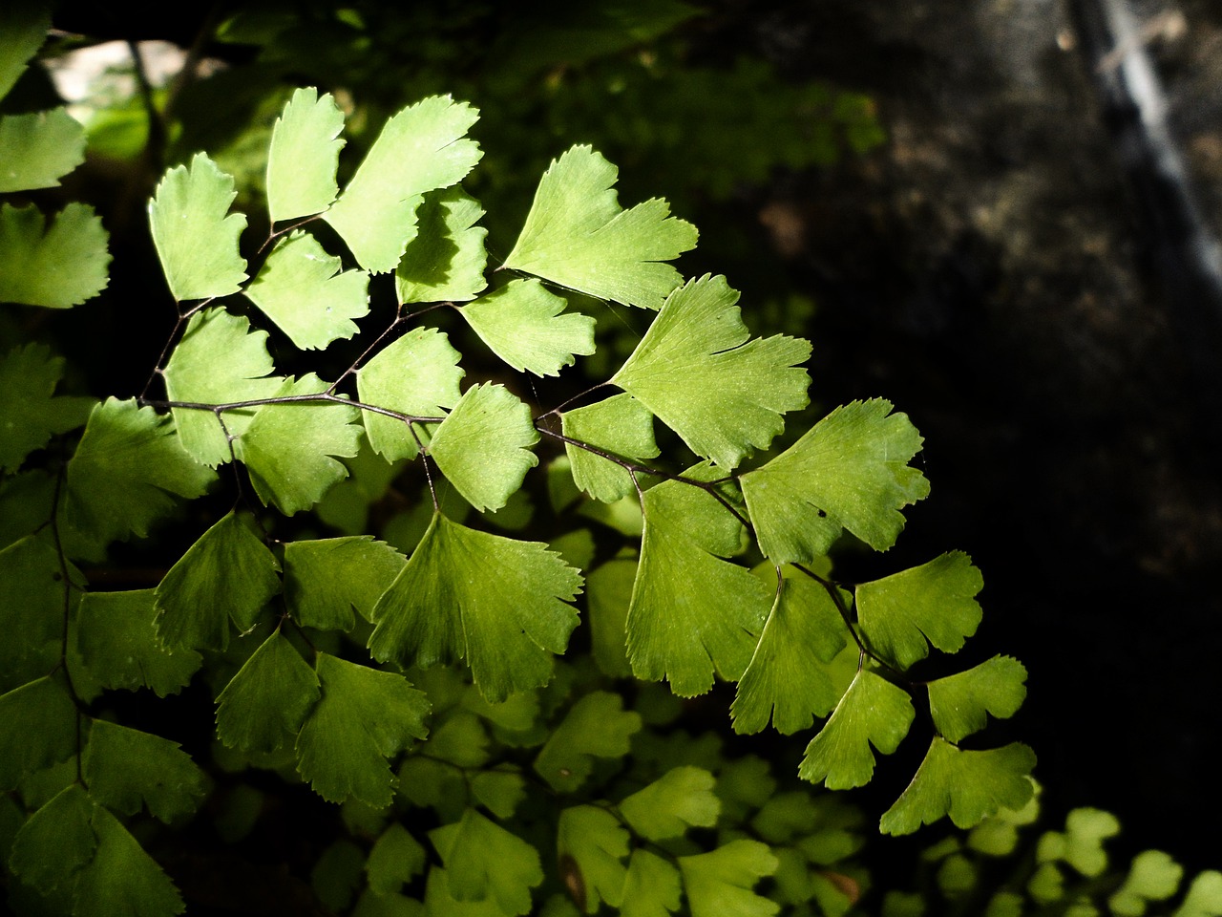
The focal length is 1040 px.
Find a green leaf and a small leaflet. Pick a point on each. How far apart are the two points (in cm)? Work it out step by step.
Green leaf: pixel (685, 610), depth ~ 10.1 cm
Small leaflet: pixel (716, 374), depth ~ 9.9 cm
Gap across the image ~ 2.3 cm
Depth gap = 10.1 - 9.9 = 0.2 cm
Total distance = sqrt(gap across the image**2 + depth gap**2) = sqrt(2.3**2 + 0.2**2) = 2.3 cm
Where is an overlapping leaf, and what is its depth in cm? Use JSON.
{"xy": [479, 609], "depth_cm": 10.1}
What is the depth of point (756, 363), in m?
0.097
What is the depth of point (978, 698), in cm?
10.7
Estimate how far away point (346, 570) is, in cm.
10.5
